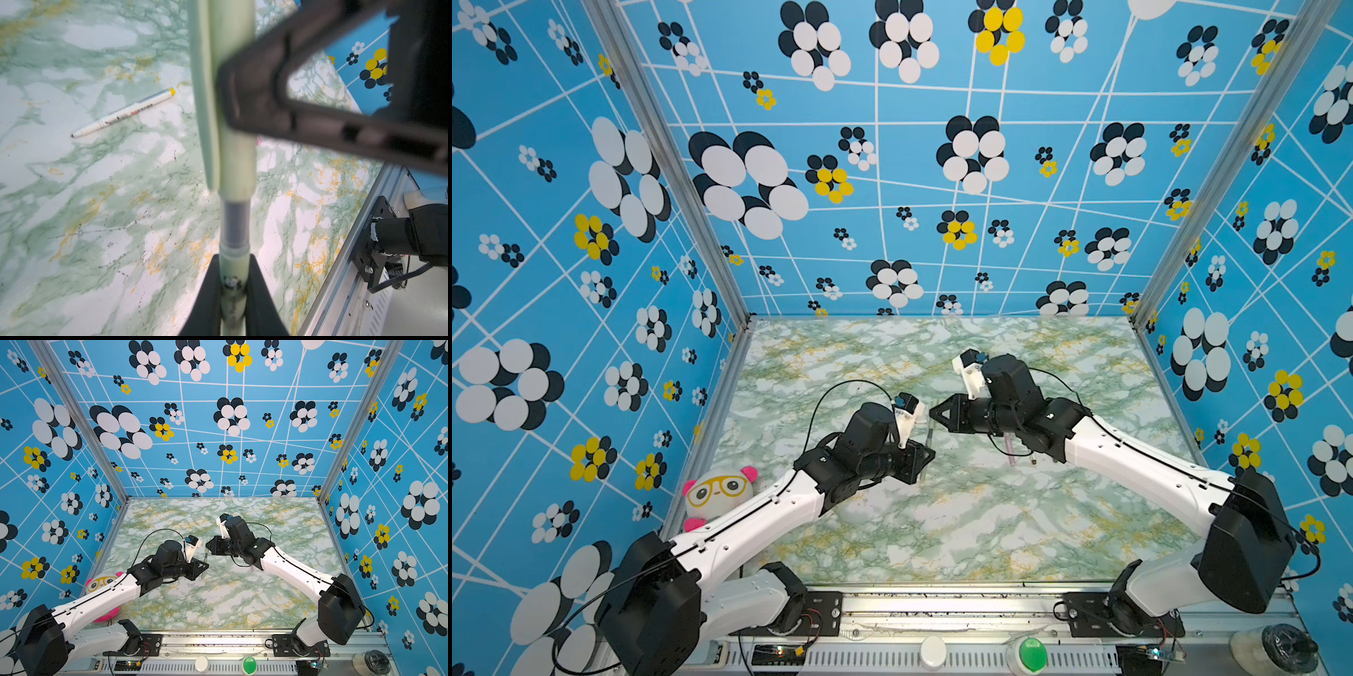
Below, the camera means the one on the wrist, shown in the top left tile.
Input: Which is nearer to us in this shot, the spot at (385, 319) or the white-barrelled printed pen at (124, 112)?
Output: The white-barrelled printed pen at (124, 112)
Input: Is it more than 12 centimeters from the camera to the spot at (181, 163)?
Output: Yep
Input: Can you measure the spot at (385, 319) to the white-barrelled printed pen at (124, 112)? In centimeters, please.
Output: Approximately 52.4 centimeters
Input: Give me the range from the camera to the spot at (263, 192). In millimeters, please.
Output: Approximately 295 millimeters
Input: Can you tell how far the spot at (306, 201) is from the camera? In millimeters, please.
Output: Approximately 330 millimeters
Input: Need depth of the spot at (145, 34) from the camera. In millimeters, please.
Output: Approximately 274 millimeters
